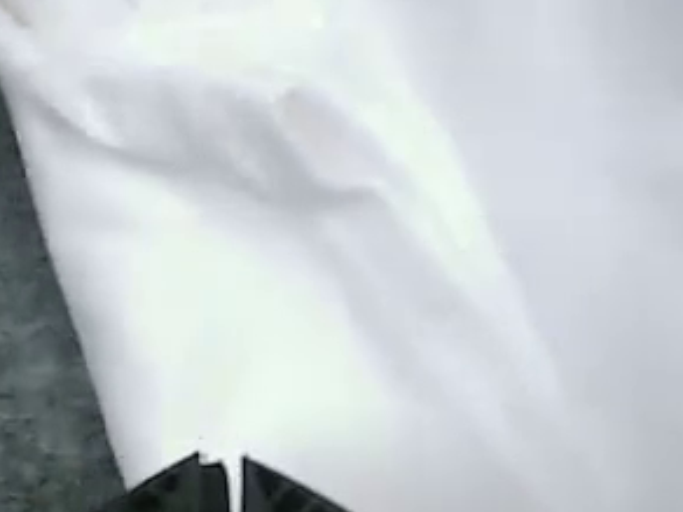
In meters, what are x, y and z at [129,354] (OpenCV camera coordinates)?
(-0.034, 0.016, 0.171)

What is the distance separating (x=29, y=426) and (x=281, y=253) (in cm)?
5.5

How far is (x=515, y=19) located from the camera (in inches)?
6.72

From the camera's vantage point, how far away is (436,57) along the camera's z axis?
17.1 cm

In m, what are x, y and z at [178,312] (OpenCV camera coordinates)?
(-0.027, 0.009, 0.173)

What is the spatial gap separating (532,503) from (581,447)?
1.4 centimetres

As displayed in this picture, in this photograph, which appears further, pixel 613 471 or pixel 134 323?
pixel 613 471

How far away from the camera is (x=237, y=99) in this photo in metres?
0.162

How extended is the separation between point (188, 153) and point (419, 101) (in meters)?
0.038

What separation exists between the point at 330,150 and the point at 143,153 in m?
0.029

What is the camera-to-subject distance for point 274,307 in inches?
7.06

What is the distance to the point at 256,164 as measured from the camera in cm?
16.8

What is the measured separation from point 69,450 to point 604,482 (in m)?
0.100

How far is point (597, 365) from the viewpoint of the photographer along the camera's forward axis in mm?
193

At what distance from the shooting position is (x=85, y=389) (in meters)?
0.183

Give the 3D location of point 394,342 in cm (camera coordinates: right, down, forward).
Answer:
(0.9, 1.5, 18.4)

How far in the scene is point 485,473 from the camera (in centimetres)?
19.3

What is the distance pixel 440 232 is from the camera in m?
0.179

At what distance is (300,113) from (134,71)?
26mm

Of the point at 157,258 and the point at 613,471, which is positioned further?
the point at 613,471
